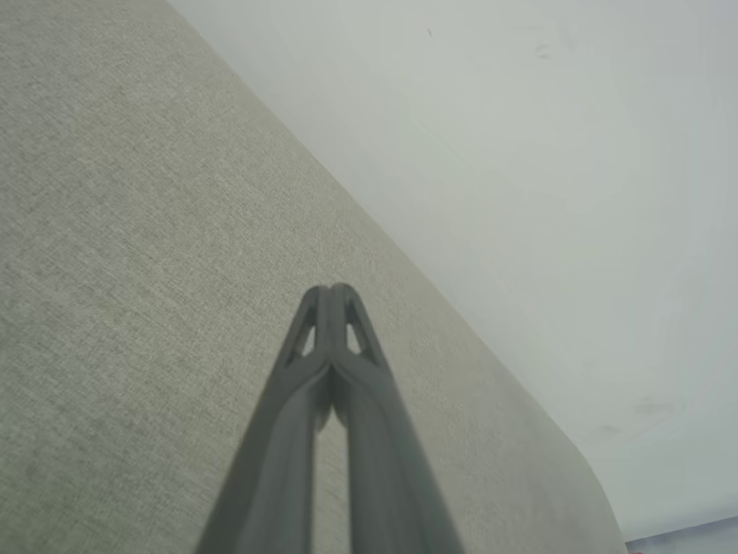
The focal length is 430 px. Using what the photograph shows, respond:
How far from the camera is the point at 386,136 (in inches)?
24.36

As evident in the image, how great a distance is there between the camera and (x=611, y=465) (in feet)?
3.31

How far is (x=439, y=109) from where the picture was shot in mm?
589

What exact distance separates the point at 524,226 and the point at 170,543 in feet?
2.08

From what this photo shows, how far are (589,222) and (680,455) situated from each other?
2.196 feet

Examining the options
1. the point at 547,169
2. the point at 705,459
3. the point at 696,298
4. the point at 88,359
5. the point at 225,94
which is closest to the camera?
the point at 88,359

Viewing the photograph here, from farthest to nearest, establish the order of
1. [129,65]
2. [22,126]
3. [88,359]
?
[129,65] > [22,126] > [88,359]

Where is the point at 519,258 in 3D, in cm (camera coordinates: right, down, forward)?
(24.6, -3.0, 71.2)

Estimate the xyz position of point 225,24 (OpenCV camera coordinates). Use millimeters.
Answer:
(-191, -337, 554)

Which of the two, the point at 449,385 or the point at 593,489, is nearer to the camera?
the point at 449,385

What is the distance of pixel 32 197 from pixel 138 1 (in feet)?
0.77

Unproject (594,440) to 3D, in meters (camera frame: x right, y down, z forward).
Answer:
(0.496, 0.359, 0.964)

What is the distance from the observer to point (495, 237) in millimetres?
696

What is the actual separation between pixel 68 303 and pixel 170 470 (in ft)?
0.26

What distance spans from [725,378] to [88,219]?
1.04 metres

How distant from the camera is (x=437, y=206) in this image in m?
0.67

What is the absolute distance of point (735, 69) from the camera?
52.4 cm

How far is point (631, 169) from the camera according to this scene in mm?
610

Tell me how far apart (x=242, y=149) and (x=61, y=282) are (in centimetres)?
18.2

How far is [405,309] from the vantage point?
1.268 feet

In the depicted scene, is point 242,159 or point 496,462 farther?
point 496,462

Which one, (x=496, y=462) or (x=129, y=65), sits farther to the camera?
(x=496, y=462)

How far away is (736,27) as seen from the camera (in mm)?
498
